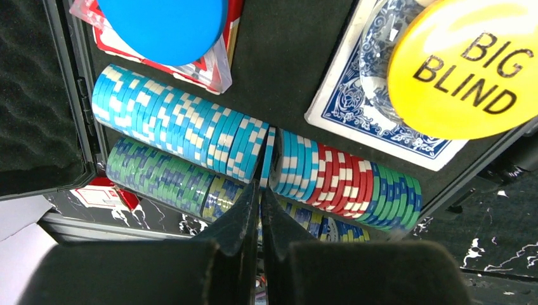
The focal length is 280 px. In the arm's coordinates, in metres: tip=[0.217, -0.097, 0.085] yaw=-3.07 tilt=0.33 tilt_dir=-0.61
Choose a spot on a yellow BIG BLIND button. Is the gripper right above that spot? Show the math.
Yellow BIG BLIND button: at (462, 79)
Going straight down, the gripper lands at: (266, 169)
Gap right in the image ~ 0.067 m
Gap up in the image ~ 0.073 m
Image right, in the arm's axes = (cos(yaw), sin(yaw)) = (cos(-3.07), sin(-3.07)) = (-0.997, -0.072)
Image up, in the arm's axes = (-sin(yaw), cos(yaw)) = (0.072, -0.997)
Move = gap right * image right + gap up * image up = 0.067 * (-0.997, -0.072) + 0.073 * (0.072, -0.997) = (-0.062, -0.078) m
Target = tip + move = (0.217, -0.097) + (-0.062, -0.078) = (0.155, -0.175) m
Length of the move = sqrt((-0.062)**2 + (-0.078)**2) = 0.100 m
Lined up (within 0.02 m)? 0.100 >= 0.02, so no
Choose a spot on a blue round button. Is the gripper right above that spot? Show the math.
Blue round button: at (170, 28)
Going straight down, the gripper lands at: (266, 169)
Gap right in the image ~ -0.028 m
Gap up in the image ~ 0.082 m
Image right, in the arm's axes = (cos(yaw), sin(yaw)) = (cos(-3.07), sin(-3.07)) = (-0.997, -0.072)
Image up, in the arm's axes = (-sin(yaw), cos(yaw)) = (0.072, -0.997)
Move = gap right * image right + gap up * image up = -0.028 * (-0.997, -0.072) + 0.082 * (0.072, -0.997) = (0.034, -0.080) m
Target = tip + move = (0.217, -0.097) + (0.034, -0.080) = (0.251, -0.177) m
Length of the move = sqrt(0.034**2 + (-0.080)**2) = 0.087 m
Lined up (within 0.02 m)? 0.087 >= 0.02, so no
